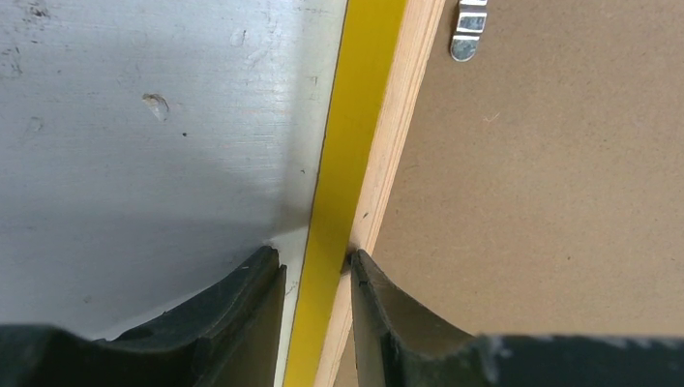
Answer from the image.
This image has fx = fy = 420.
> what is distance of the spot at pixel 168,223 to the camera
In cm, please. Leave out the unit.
11
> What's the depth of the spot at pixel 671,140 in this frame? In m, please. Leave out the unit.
0.19
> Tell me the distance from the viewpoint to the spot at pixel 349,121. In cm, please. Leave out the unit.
13
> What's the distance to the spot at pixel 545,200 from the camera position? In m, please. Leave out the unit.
0.20
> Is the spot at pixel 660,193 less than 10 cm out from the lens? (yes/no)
No.
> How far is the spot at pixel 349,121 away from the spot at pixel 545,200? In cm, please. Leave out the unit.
12
